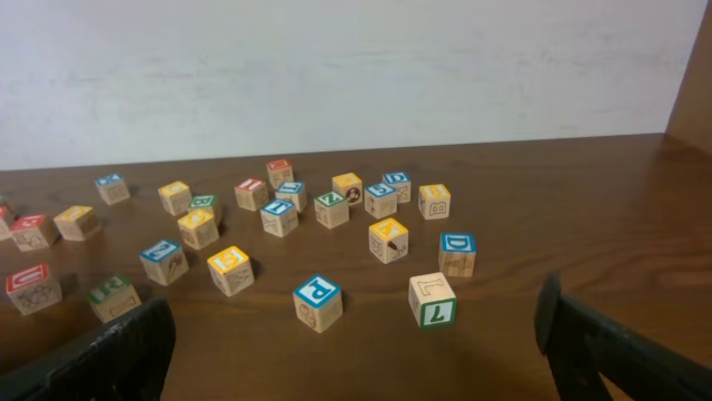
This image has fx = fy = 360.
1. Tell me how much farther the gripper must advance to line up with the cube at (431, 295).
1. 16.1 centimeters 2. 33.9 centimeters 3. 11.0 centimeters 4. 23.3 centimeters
1
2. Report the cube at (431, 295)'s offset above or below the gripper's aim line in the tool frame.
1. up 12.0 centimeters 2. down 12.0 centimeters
2
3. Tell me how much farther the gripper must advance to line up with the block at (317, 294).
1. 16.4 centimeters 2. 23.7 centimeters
1
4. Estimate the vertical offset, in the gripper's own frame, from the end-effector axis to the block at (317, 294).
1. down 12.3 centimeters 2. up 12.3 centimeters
1
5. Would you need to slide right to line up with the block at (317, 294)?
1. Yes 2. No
2
